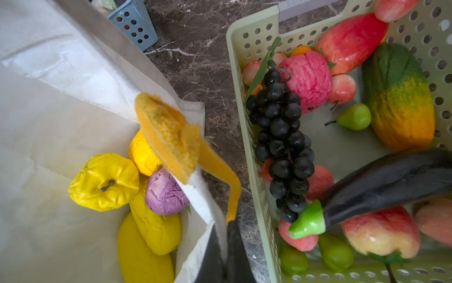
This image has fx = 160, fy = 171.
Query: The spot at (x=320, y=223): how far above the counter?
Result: 7 cm
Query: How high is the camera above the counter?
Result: 24 cm
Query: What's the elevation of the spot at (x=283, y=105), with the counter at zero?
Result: 7 cm
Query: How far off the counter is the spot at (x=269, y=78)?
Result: 8 cm
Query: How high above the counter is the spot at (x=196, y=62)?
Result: 0 cm
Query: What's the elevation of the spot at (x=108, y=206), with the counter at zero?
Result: 9 cm
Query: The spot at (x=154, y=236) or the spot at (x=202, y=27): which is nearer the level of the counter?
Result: the spot at (x=202, y=27)
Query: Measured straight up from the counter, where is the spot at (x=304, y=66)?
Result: 7 cm
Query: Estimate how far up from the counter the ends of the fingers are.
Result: 14 cm
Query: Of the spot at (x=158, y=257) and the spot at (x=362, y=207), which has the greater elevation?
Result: the spot at (x=362, y=207)
